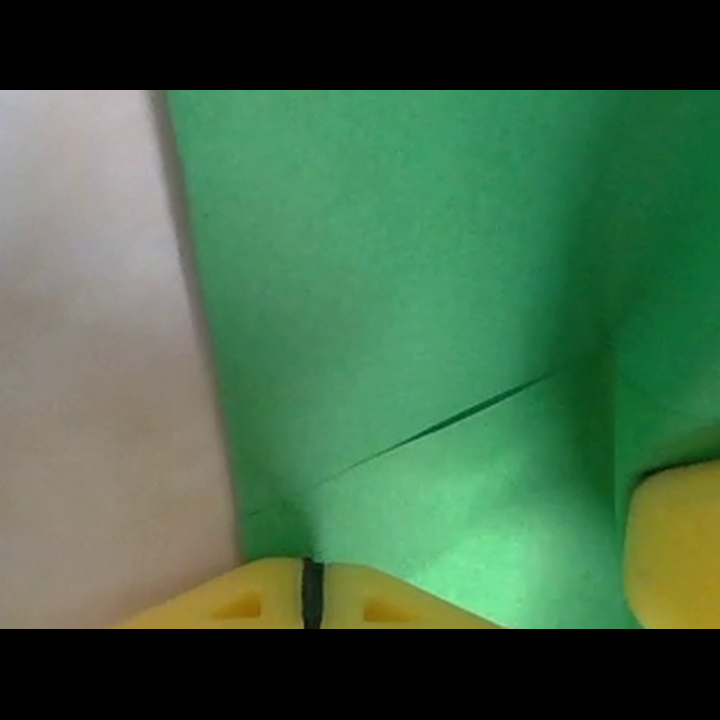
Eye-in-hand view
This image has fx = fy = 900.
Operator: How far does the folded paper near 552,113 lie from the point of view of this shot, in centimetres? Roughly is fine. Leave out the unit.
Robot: 9
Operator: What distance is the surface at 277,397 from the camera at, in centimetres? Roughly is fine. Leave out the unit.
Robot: 9
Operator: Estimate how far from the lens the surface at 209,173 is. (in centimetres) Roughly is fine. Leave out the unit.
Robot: 8
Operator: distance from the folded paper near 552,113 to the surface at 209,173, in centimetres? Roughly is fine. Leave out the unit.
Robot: 3
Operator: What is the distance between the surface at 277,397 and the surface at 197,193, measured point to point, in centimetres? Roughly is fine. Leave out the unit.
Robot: 2
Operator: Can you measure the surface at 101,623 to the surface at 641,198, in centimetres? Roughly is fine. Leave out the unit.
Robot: 7
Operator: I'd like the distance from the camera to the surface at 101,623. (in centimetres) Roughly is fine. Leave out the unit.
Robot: 9
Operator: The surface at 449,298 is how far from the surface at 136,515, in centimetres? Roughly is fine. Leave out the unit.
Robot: 4
